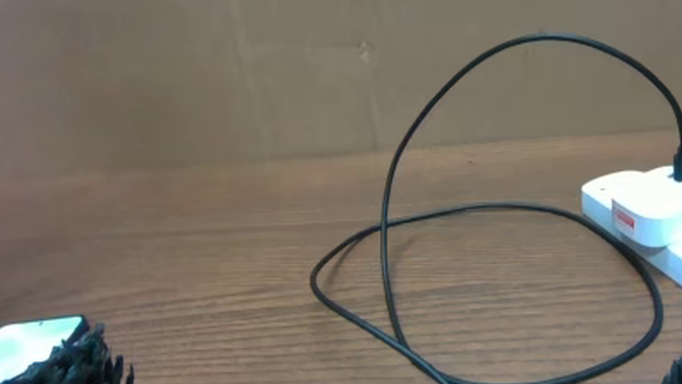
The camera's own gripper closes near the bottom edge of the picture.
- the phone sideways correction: Left 0.29 meters.
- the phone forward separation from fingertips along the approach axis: 0.25 meters.
